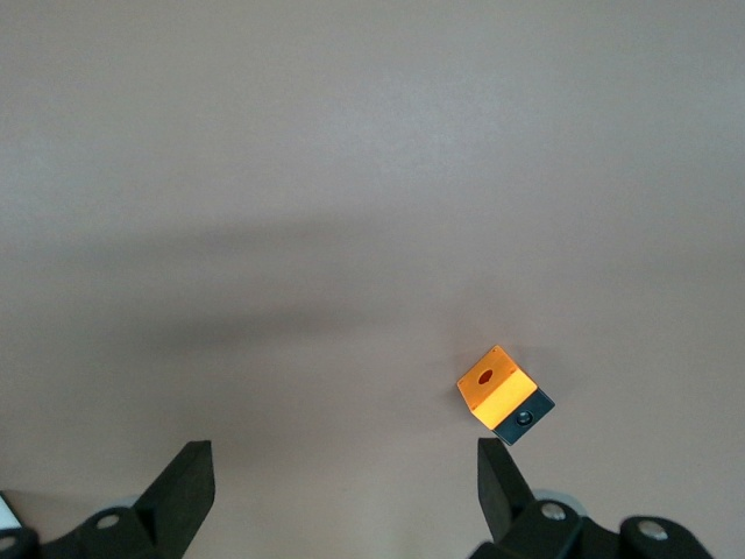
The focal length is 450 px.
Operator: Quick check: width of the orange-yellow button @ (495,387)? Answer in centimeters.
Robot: 7 centimeters.
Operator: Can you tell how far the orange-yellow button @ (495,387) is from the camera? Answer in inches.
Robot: 19 inches.
